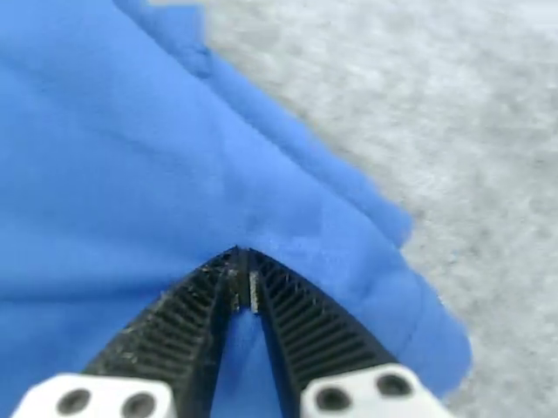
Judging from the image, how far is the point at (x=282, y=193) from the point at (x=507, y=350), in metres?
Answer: Around 0.109 m, point to point.
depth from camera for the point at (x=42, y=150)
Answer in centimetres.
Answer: Close to 12.6 cm.
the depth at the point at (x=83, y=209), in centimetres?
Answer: Close to 12.9 cm.
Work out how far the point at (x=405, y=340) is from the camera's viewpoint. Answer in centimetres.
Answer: It's roughly 13.2 cm from the lens.
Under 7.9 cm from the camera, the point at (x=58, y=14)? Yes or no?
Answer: no
